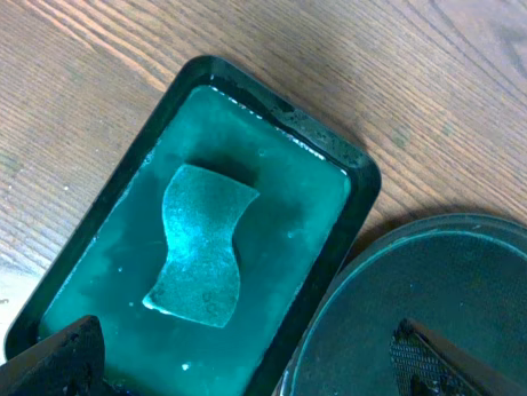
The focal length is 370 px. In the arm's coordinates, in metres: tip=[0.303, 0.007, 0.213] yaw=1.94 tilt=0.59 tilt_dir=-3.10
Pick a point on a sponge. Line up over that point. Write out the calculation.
Sponge: at (200, 247)
Where the gripper would land: (192, 275)
Error right in the image: about 0.006 m
Error up in the image: about 0.021 m
Image right, in the arm's axes = (cos(yaw), sin(yaw)) = (cos(1.94), sin(1.94)) = (-0.361, 0.933)
Image up, in the arm's axes = (-sin(yaw), cos(yaw)) = (-0.933, -0.361)
Move = error right * image right + error up * image up = 0.006 * (-0.361, 0.933) + 0.021 * (-0.933, -0.361) = (-0.022, -0.002) m
Target = tip + move = (0.303, 0.007) + (-0.022, -0.002) = (0.281, 0.005) m
Distance to move = sqrt((-0.022)^2 + (-0.002)^2) = 0.022 m
Lined up before moving (within 0.02 m)? 0.022 >= 0.02, so no
